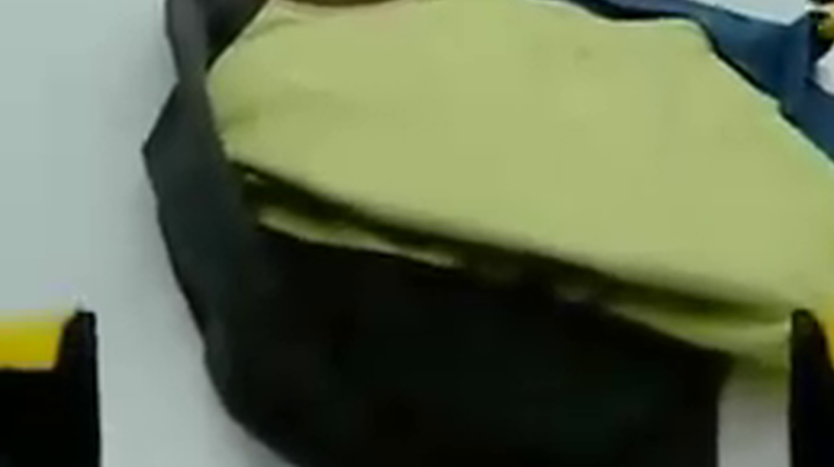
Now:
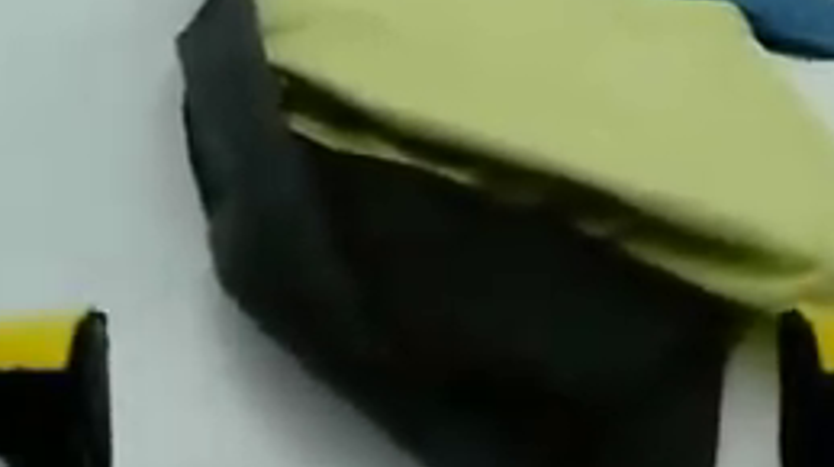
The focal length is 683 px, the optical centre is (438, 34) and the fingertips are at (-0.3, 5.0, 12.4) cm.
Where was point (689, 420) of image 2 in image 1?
[687, 466]
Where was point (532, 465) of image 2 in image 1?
out of view
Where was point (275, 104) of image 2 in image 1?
[244, 202]
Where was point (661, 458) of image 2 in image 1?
out of view
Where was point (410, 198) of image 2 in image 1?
[391, 284]
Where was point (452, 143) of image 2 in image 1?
[425, 227]
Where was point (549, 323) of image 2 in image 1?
[536, 397]
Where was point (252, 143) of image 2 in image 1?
[227, 249]
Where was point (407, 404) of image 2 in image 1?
out of view
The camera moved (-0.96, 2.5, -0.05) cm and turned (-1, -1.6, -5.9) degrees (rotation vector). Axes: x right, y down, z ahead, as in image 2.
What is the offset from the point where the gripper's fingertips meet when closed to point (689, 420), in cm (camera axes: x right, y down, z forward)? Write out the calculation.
Same point in image 1: (687, 466)
Lens distortion: too large to triangulate
Depth ≈ 17.2 cm
Right of the camera ≈ 7.6 cm
Down from the camera ≈ 11.7 cm
From the fingertips = (right, down, depth) - fingertips = (7.6, 11.7, 17.2) - (-0.3, 5.0, 12.4) = (7.9, 6.7, 4.8) cm
If I closed now, would that point be between the fingertips? no
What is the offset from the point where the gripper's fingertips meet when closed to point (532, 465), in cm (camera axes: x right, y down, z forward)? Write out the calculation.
Same point in image 1: out of view, so can't triangulate
Depth ≈ 15.8 cm
Right of the camera ≈ 2.6 cm
Down from the camera ≈ 11.8 cm
From the fingertips = (right, down, depth) - fingertips = (2.6, 11.8, 15.8) - (-0.3, 5.0, 12.4) = (2.9, 6.8, 3.4) cm
If I closed now, would that point be between the fingertips? no
